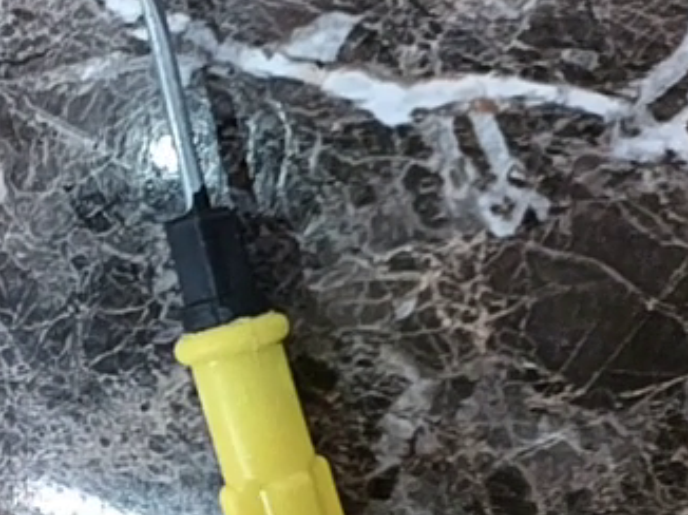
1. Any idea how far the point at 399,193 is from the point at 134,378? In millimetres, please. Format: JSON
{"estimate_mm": 60}
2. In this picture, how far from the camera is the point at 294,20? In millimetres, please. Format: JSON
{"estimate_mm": 123}
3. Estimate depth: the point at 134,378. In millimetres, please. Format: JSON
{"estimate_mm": 131}
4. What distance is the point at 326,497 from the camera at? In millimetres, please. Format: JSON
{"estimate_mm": 111}
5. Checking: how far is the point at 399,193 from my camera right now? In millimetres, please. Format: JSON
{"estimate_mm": 118}
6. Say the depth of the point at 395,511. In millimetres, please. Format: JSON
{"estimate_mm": 119}
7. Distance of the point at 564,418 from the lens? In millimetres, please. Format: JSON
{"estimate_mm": 112}
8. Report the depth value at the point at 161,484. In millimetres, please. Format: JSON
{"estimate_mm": 130}
